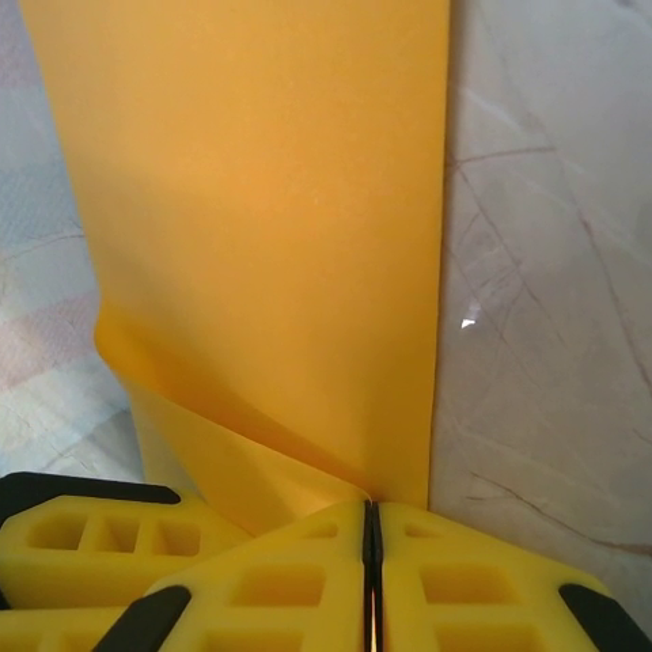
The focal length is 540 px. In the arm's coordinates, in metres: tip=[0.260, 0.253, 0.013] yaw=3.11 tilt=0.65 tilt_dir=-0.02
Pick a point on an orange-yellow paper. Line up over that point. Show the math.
Orange-yellow paper: at (251, 141)
Going straight down, the gripper lands at: (385, 515)
Error right in the image: about -0.022 m
Error up in the image: about 0.062 m
Image right, in the arm's axes = (cos(yaw), sin(yaw)) = (cos(3.11), sin(3.11)) = (-1.000, 0.032)
Image up, in the arm's axes = (-sin(yaw), cos(yaw)) = (-0.032, -1.000)
Move = error right * image right + error up * image up = -0.022 * (-1.000, 0.032) + 0.062 * (-0.032, -1.000) = (0.020, -0.063) m
Target = tip + move = (0.260, 0.253) + (0.020, -0.063) = (0.280, 0.190) m
Distance to move = sqrt(0.020^2 + (-0.063)^2) = 0.066 m
Already lined up (within 0.02 m)? 0.066 >= 0.02, so no
